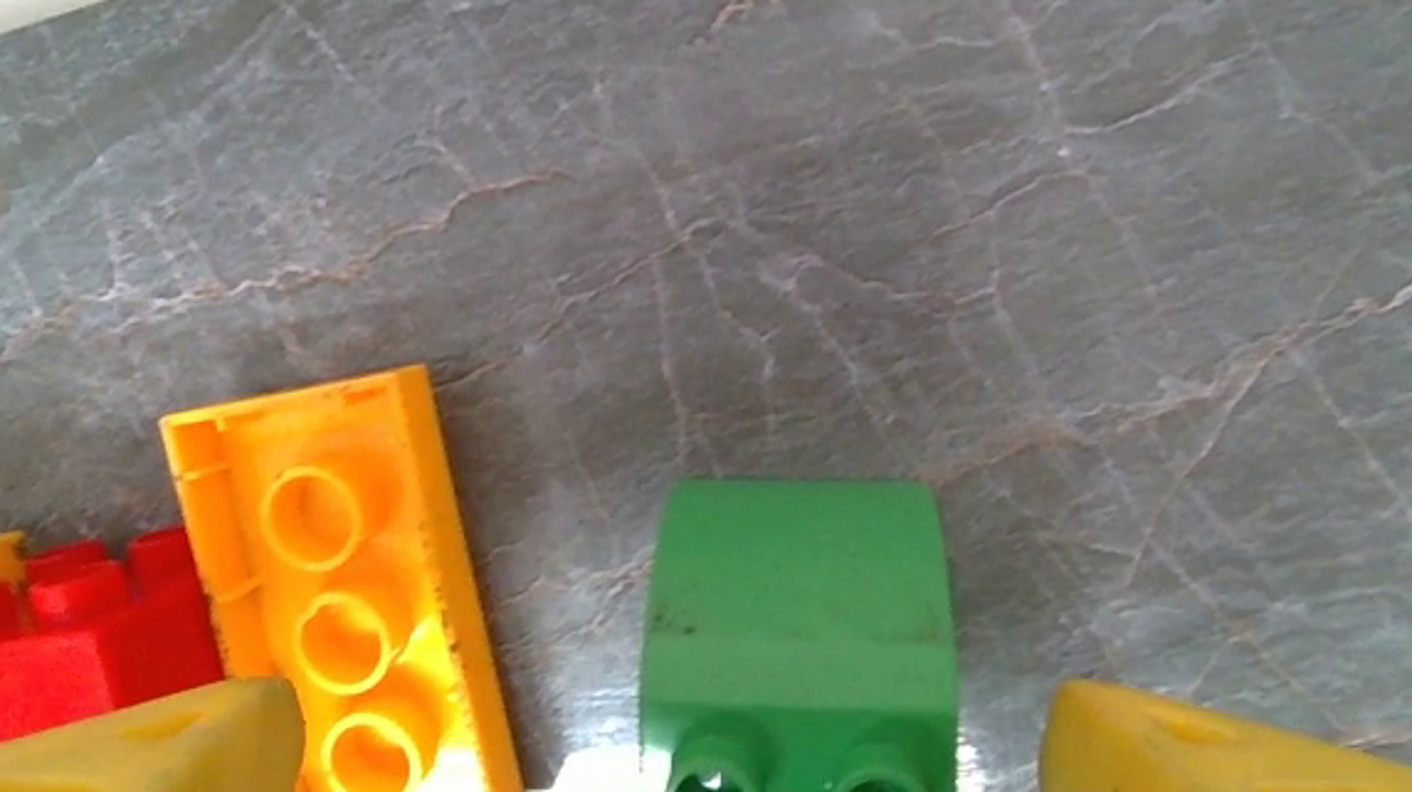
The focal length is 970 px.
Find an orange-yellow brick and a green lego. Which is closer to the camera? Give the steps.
Orange-yellow brick: pixel (319, 502), depth: about 12.0 cm
Green lego: pixel (801, 662), depth: about 9.3 cm
Comparison: 9.3 < 12.0
Closer to the camera: green lego
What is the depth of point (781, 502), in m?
0.110
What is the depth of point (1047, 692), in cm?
11.9
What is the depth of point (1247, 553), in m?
0.113
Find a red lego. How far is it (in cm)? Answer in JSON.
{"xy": [1, 667], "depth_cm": 10.3}
